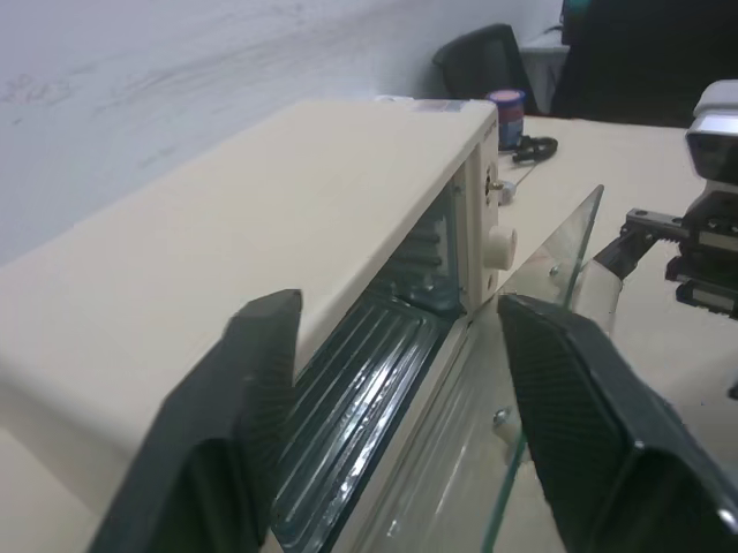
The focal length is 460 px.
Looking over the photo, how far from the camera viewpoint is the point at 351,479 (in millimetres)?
264

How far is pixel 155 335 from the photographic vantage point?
6.39 inches

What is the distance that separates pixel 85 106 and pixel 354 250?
478 millimetres

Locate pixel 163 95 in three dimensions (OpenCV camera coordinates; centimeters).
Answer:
(-25.9, -23.1, 56.6)

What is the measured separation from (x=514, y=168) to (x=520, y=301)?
0.62 m

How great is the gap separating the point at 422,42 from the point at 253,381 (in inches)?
38.11

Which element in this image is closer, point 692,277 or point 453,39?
point 692,277

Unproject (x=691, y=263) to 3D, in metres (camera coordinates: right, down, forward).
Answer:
(0.178, -0.008, 0.248)

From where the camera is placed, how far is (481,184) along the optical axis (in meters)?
0.31

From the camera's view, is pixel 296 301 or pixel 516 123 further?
pixel 516 123

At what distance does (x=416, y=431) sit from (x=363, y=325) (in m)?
0.11

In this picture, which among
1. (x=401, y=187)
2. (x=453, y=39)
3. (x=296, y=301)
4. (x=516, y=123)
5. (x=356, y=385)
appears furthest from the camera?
(x=453, y=39)

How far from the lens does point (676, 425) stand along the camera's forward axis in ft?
0.20

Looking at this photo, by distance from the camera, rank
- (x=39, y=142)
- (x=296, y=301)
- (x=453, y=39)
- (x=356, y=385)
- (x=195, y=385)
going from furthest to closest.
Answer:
1. (x=453, y=39)
2. (x=39, y=142)
3. (x=356, y=385)
4. (x=296, y=301)
5. (x=195, y=385)

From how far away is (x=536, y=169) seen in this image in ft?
2.12

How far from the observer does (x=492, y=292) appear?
0.38 m

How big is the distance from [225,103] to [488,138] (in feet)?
1.50

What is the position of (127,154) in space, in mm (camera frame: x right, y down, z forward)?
(-297, -152, 555)

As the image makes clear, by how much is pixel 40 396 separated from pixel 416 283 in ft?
0.94

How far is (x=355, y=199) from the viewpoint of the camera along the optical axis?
0.751 feet

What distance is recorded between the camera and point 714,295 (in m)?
0.24

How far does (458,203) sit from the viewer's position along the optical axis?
1.044 ft

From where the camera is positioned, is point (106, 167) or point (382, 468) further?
point (106, 167)
